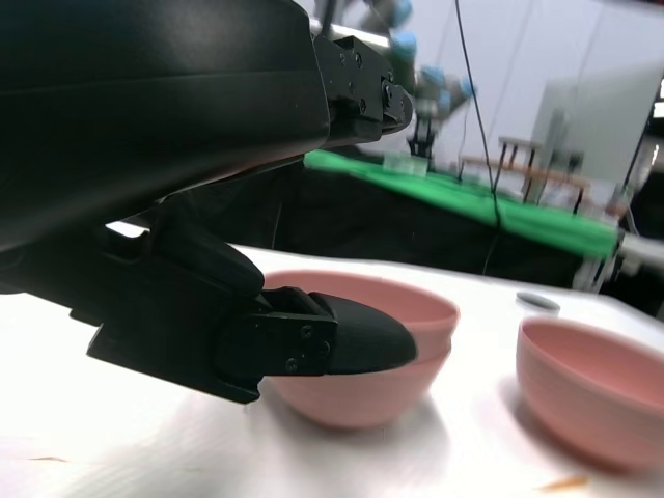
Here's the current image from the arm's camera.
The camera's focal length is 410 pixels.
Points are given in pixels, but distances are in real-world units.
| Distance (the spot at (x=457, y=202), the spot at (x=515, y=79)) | 1672mm |
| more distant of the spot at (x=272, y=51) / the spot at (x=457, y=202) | the spot at (x=457, y=202) |
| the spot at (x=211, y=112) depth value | 65mm |
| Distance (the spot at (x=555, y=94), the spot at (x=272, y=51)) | 1872mm |
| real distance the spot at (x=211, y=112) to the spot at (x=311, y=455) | 195mm |
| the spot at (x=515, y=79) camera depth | 2231mm |
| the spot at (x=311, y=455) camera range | 212mm |
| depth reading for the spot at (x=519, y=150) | 1294mm |
